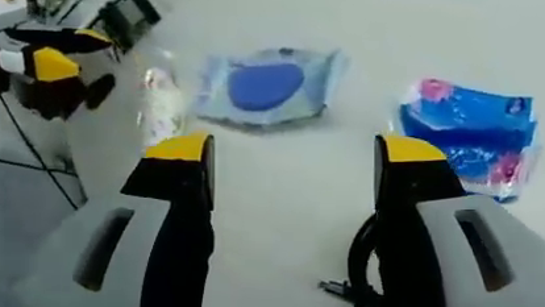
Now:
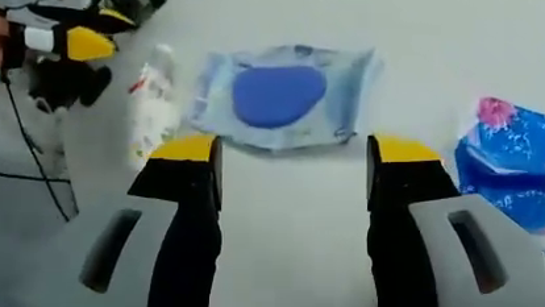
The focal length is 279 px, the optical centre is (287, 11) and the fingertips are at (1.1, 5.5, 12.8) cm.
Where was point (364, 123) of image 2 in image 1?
[333, 99]
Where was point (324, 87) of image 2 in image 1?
[302, 77]
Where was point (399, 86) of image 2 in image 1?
[361, 74]
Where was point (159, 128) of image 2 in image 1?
[170, 114]
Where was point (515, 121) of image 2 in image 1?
[452, 96]
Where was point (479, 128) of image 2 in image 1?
[422, 100]
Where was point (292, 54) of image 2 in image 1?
[277, 55]
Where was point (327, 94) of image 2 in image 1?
[305, 82]
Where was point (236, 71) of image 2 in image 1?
[230, 71]
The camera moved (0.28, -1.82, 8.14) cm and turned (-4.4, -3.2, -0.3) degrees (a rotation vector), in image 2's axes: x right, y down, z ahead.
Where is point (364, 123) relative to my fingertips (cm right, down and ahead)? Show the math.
In image 1: (333, 99)
Lens distortion: too large to triangulate
Estimated depth ≈ 22.6 cm
Right of the camera ≈ 6.8 cm
Down from the camera ≈ 9.9 cm
From the fingertips = (right, down, depth) - fingertips = (6.8, 9.9, 22.6) - (1.1, 5.5, 12.8) = (5.7, 4.4, 9.8) cm
Would closing now pinch that exact spot? no
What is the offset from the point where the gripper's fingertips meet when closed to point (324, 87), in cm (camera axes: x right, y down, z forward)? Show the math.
In image 1: (302, 77)
Lens distortion: small
With the camera's turn undone = (302, 77) rotated by (4.4, 3.2, 0.3) degrees = (317, 55)
Shift in y = 55 - 87 = -32 px
Pixels from centre = 55 - 11 = 44 px
Depth = (focal length · move down - pixels from centre · move ahead) / shift = (279 · (-1.82) - 44 · 8.14) / (-32) = (-507.78 - 358.16) / (-32) = -865.94 / (-32) = 27.1 cm
Right of the camera ≈ 3.7 cm
Down from the camera ≈ 7.6 cm
From the fingertips = (right, down, depth) - fingertips = (3.7, 7.6, 27.1) - (1.1, 5.5, 12.8) = (2.6, 2.1, 14.3) cm
Would closing now pinch that exact spot? no
